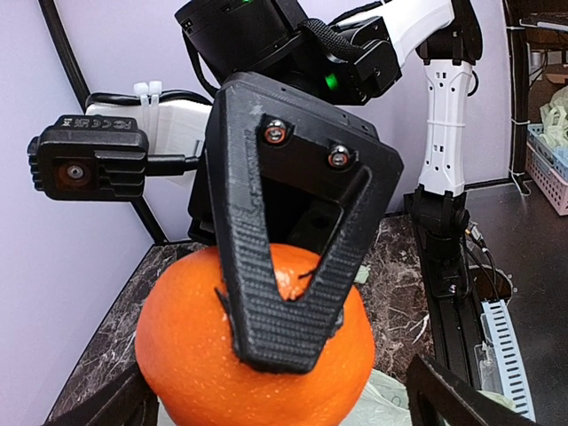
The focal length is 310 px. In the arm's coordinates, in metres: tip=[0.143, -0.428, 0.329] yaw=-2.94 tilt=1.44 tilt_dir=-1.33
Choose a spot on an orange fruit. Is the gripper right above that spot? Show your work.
Orange fruit: pixel (188, 361)
Spot straight below the gripper: (283, 375)
Offset right in the image ≈ -0.010 m
Offset up in the image ≈ -0.015 m (measured in the arm's xy plane; from this camera angle, the point appears above the landing spot)
Image right, in the arm's axes = (cos(yaw), sin(yaw)) = (cos(-2.94), sin(-2.94)) = (-0.980, -0.200)
Image up, in the arm's axes = (-sin(yaw), cos(yaw)) = (0.200, -0.980)
Move = offset right * image right + offset up * image up = -0.010 * (-0.980, -0.200) + (-0.015) * (0.200, -0.980) = (0.007, 0.017) m
Target = tip + move = (0.143, -0.428) + (0.007, 0.017) = (0.150, -0.411) m
Length of the move = sqrt(0.007^2 + 0.017^2) = 0.018 m
Lined up (within 0.02 m)? 0.018 < 0.02, so yes
